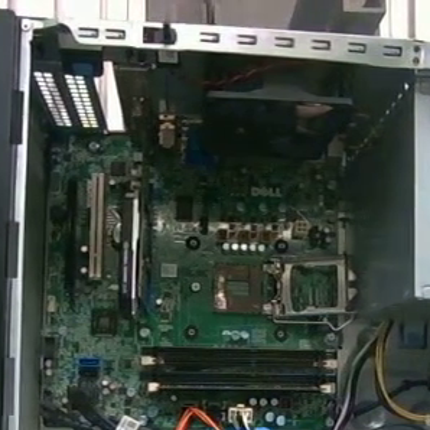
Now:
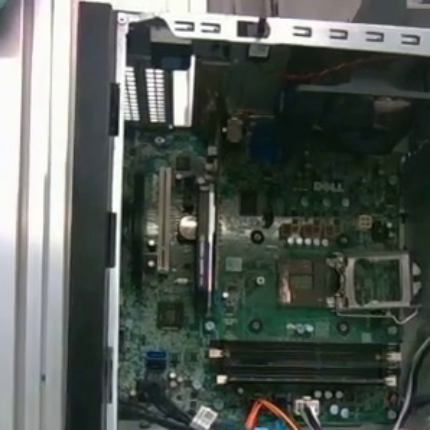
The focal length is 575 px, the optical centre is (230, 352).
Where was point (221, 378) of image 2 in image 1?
[153, 386]
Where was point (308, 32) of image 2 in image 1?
[215, 38]
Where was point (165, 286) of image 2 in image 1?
[99, 292]
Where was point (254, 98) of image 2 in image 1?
[180, 104]
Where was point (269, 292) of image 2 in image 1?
[204, 298]
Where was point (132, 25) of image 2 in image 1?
[36, 31]
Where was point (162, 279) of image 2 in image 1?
[95, 285]
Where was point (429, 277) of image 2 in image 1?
[365, 283]
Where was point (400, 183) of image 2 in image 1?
[339, 188]
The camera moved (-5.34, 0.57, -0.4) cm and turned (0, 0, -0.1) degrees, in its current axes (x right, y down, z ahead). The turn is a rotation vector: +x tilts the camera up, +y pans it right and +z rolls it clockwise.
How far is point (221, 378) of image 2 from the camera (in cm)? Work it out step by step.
Same point in image 1: (153, 386)
Lens distortion: small
Corrected for the turn = (153, 386) rotated by (0, 0, 0.1) degrees = (153, 386)
Disparity in x = 153 - 221 = -68 px
Pixels from centre = 153 - 230 = -77 px
Depth = (focal length * move right - pixels from centre * move ahead) / disparity = (575 * (-5.34) - (-77) * (-0.4)) / (-68) = (-3070.5 - 30.8) / (-68) = -3101.3 / (-68) = 45.6 cm
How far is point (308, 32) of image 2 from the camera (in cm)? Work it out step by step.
Same point in image 1: (215, 38)
Lens distortion: too large to triangulate
Depth by eye ≈ 33.3 cm
